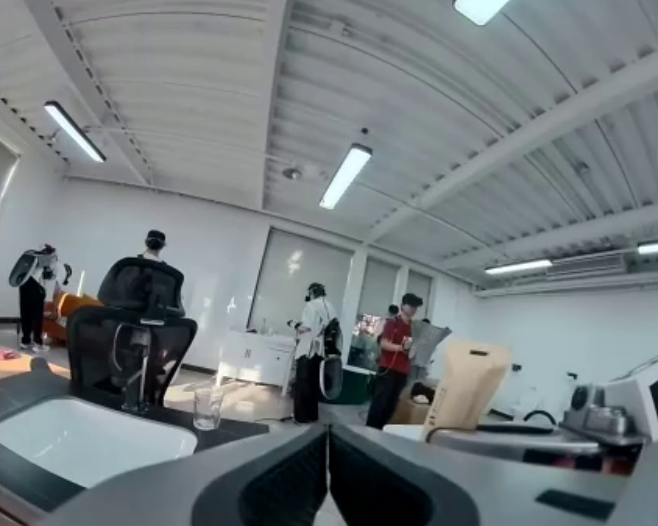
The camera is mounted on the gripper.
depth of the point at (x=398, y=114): 187 centimetres
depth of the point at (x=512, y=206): 247 centimetres
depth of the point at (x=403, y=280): 444 centimetres
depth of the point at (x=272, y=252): 393 centimetres
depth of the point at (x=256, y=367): 293 centimetres
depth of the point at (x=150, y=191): 337 centimetres
